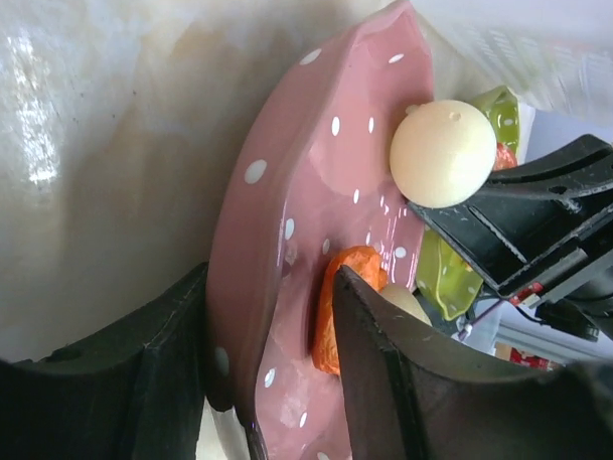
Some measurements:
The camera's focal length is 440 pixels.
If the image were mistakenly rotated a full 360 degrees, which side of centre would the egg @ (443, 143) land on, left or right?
Right
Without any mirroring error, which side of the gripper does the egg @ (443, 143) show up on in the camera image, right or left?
Right
